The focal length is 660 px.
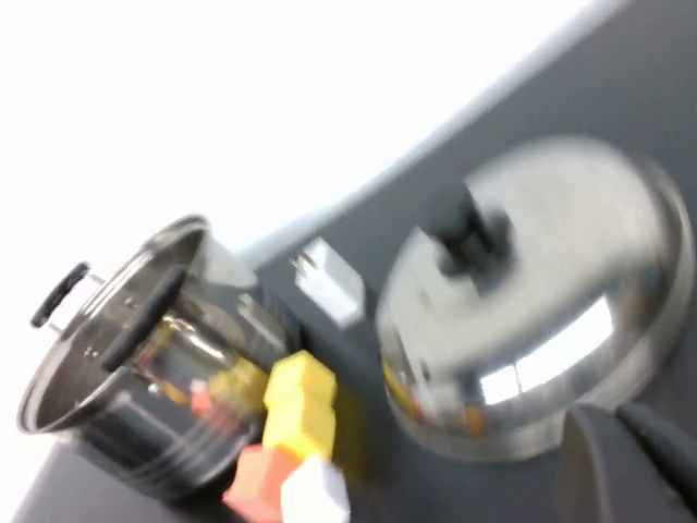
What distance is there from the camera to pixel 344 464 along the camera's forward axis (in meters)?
0.444

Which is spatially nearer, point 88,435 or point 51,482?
point 88,435

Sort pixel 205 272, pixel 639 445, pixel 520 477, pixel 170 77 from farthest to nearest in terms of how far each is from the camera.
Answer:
pixel 170 77 → pixel 205 272 → pixel 520 477 → pixel 639 445

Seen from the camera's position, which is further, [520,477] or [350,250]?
[350,250]

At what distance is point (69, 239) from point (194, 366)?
43.5cm

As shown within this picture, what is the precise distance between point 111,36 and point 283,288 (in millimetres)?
293

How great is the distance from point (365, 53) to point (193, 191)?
25.3cm

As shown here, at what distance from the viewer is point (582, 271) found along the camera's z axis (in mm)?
347

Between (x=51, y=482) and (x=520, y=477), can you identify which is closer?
(x=520, y=477)

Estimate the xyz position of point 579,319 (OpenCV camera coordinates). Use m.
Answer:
(0.118, 0.022, 0.336)

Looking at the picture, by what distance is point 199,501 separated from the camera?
0.508 m

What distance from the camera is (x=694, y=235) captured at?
372 millimetres

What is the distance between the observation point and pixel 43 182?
0.758 meters

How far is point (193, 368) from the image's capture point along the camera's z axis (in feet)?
1.508

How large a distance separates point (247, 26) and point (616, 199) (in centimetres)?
40.9

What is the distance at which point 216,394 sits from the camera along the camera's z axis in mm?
473

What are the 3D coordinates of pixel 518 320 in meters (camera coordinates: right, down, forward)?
(0.092, 0.024, 0.354)

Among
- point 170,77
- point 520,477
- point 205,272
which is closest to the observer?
point 520,477

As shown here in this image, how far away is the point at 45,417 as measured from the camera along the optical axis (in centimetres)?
53.2

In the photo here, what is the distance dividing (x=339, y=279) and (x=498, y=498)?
233 mm

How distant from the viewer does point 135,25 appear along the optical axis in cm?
63.4

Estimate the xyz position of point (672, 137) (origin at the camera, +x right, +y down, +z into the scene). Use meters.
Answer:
(0.208, -0.088, 0.425)

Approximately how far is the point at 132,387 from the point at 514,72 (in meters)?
0.446
